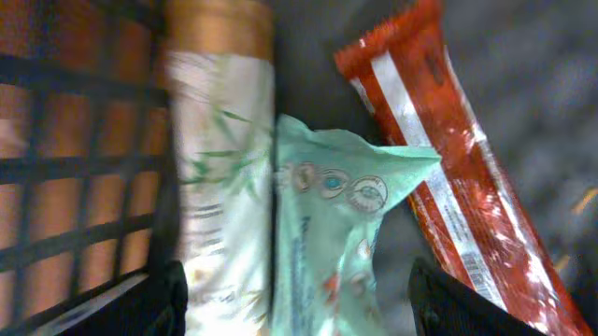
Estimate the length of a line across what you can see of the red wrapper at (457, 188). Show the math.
Real size ≈ 4.1 cm
Edge pixels: (413, 209), (501, 169)
Apparent size = √((501 − 413)² + (209 − 169)²) = 97 px
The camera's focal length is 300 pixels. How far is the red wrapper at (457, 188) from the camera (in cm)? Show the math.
Distance from the camera = focal length × real size / apparent size = 300 × 4.1 / 97 = 12.7 cm
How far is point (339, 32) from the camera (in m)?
0.163
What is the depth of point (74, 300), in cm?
14.9
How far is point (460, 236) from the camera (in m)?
0.134
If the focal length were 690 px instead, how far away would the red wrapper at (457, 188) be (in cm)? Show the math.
Distance from the camera = focal length × real size / apparent size = 690 × 4.1 / 97 = 29.2 cm
